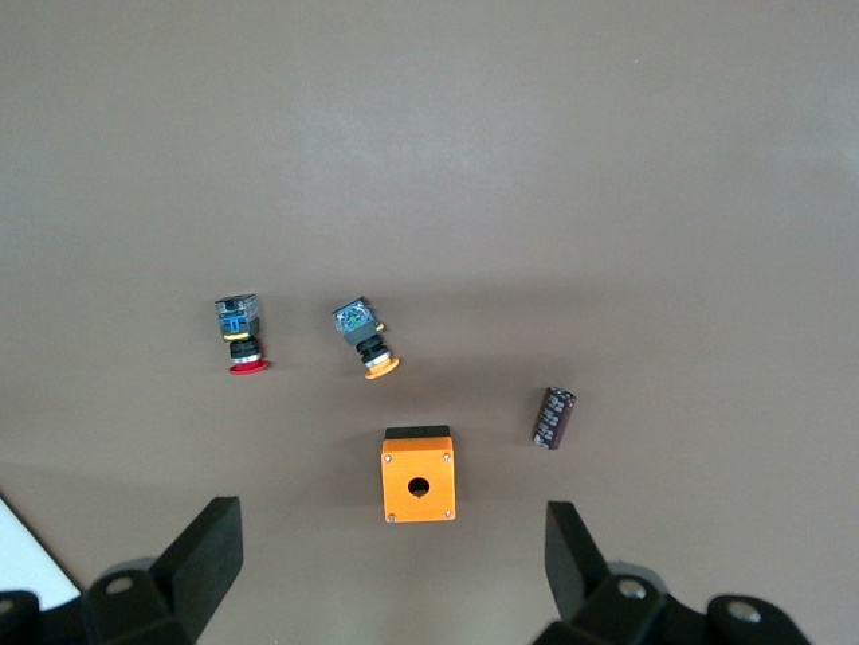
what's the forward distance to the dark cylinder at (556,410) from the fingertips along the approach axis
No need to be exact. 379 millimeters
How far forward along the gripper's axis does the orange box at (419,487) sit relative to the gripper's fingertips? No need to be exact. 367 millimeters
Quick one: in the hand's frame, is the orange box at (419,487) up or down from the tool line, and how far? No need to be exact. down by 155 millimeters
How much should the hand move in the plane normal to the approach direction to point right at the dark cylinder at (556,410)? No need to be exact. right by 145 millimeters, then down by 76 millimeters
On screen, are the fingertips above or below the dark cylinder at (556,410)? below
